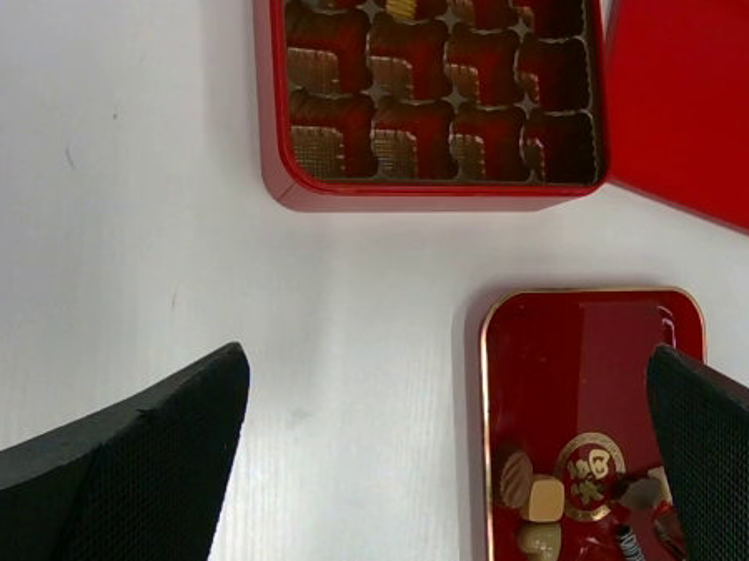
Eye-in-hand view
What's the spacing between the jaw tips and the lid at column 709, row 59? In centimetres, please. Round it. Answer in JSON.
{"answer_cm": 42}
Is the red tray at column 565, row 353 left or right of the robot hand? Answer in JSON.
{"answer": "right"}
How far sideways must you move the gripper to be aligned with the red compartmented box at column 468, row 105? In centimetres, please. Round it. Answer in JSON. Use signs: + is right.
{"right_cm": 1}
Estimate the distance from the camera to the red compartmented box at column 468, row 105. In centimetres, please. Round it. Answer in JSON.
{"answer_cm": 35}
